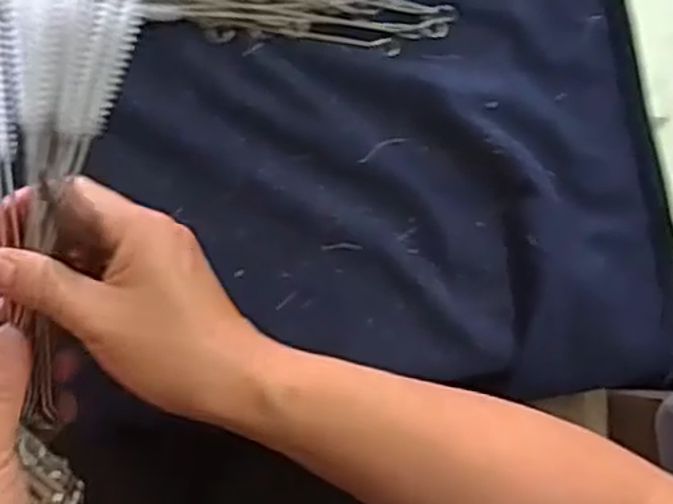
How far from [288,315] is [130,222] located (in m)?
0.118

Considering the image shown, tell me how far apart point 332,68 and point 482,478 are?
0.731 ft

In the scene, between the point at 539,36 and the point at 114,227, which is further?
the point at 539,36

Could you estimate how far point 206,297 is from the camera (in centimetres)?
33.8

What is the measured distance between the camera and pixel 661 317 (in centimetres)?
44.8

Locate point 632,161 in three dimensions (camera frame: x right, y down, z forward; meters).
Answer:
(0.158, -0.048, 0.453)

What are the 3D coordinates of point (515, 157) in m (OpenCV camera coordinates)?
(0.091, -0.048, 0.433)

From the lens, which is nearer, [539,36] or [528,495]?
[528,495]

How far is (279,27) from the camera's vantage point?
0.439m

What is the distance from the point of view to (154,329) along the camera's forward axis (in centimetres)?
32.8

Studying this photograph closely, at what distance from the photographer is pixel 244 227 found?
42.9cm

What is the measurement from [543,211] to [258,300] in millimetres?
151

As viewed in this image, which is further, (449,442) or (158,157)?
(158,157)

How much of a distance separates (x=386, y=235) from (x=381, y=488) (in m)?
0.140

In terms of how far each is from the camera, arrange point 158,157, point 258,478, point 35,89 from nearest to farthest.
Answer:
point 35,89, point 158,157, point 258,478

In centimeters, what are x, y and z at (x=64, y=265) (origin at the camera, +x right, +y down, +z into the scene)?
(-10.7, 0.5, 33.5)

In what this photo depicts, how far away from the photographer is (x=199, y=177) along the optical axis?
1.394ft

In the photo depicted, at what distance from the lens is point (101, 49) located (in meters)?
0.314

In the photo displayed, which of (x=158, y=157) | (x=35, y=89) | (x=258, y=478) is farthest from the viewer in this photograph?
(x=258, y=478)

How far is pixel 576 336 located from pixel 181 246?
209mm

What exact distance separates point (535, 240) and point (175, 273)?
0.626ft

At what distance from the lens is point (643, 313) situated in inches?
17.60

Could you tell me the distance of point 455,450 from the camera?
339 mm
